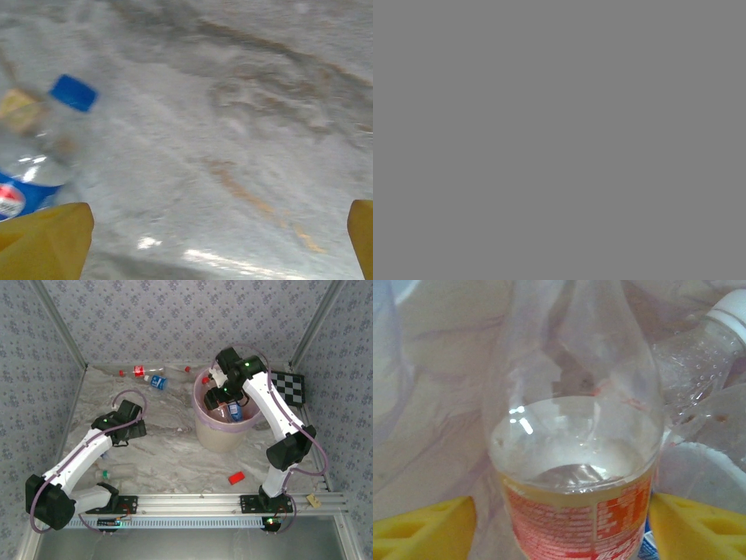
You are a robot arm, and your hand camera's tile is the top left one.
- Must the end effector translate rightward to align with the blue-capped bottle at column 34, row 157?
Options: Yes | No
- No
- how far forward must the claw go to be level with the blue-capped bottle at column 34, row 157
Options: 16.1 centimeters | 10.8 centimeters
- 10.8 centimeters
